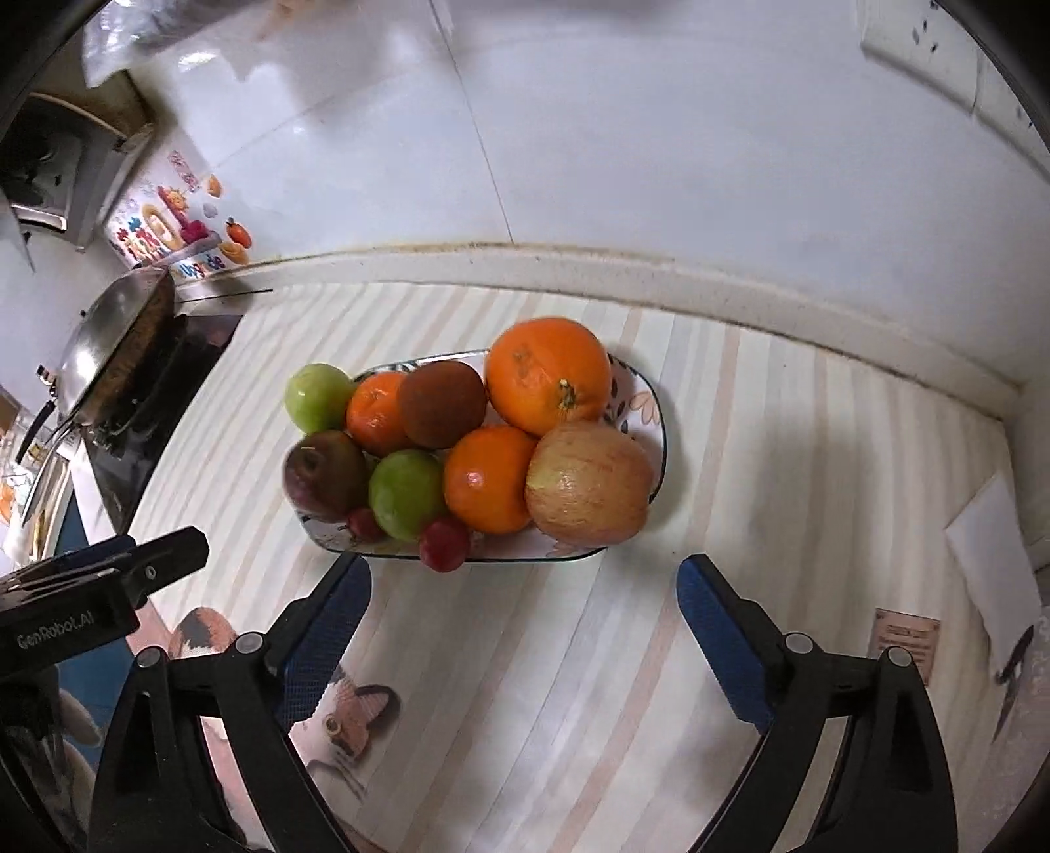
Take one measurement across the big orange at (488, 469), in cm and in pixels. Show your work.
Real size ≈ 5.8 cm
Edges: (483, 533), (492, 425)
Size in the image = √((492 - 483)² + (533 - 425)²) = 108 px
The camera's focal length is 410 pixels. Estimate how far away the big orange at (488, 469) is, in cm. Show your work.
Distance = focal length · real size / size in the image = 410 · 5.8 / 108 = 22.0 cm
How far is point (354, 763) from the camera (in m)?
0.196
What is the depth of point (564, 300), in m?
0.349
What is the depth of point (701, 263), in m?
0.278
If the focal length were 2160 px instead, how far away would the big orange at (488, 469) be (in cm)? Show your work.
Distance = focal length · real size / size in the image = 2160 · 5.8 / 108 = 116.0 cm
